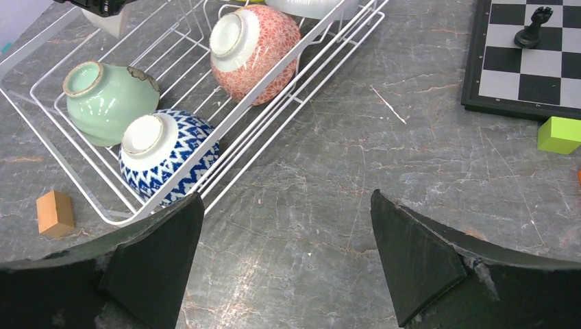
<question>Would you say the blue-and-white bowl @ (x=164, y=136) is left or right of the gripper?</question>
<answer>It's left for the blue-and-white bowl @ (x=164, y=136).</answer>
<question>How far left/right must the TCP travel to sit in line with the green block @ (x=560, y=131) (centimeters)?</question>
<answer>25.3 cm right, more or less.</answer>
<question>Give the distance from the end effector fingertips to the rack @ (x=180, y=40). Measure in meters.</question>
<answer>0.394 m.</answer>
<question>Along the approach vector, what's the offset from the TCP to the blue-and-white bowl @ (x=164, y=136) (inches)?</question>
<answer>Around 5.1 in to go.</answer>
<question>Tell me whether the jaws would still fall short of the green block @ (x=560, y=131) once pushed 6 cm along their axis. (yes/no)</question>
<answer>Yes.</answer>
